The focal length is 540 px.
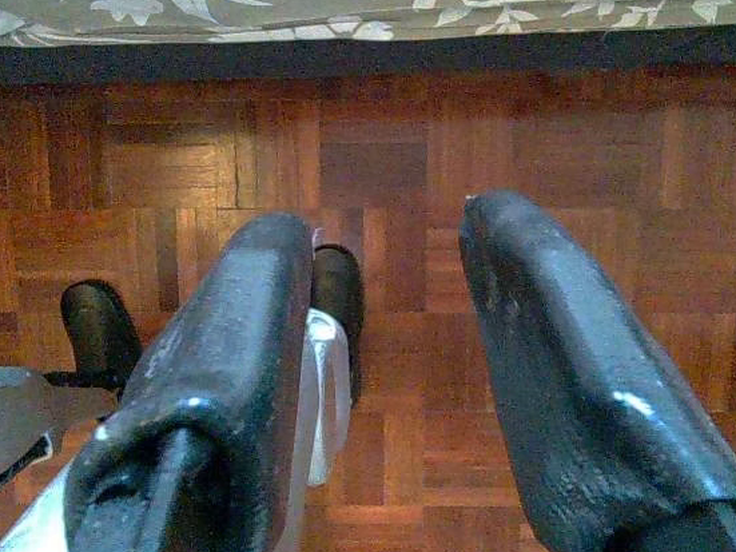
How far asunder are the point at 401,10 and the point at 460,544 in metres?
0.65

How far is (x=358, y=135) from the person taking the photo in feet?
2.12

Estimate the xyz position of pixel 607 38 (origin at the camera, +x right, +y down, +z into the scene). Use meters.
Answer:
(0.225, -0.224, 0.495)

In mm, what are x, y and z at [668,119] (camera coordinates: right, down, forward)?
(363, -189, 635)

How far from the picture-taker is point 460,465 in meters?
0.70

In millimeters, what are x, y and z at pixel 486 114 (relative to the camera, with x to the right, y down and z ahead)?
(142, -194, 636)

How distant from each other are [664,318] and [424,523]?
408 mm

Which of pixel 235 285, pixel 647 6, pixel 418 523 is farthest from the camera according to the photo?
pixel 418 523

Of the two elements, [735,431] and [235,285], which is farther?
[735,431]

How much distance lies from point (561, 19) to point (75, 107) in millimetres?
561

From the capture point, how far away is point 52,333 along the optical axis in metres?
0.69

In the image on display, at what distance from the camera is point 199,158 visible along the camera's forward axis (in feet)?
2.15

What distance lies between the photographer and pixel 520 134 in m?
0.64

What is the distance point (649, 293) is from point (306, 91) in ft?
1.61

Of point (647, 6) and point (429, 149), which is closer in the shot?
point (647, 6)

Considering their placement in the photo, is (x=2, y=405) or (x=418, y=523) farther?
(x=418, y=523)

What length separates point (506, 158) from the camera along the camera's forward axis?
2.110 feet

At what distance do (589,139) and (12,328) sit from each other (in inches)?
29.80

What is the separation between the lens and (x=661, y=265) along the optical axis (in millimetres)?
662

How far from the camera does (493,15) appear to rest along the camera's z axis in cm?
40.3

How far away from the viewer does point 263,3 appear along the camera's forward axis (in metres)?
0.38

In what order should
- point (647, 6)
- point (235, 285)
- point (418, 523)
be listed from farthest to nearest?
point (418, 523)
point (647, 6)
point (235, 285)

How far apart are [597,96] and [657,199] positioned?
14.7 centimetres
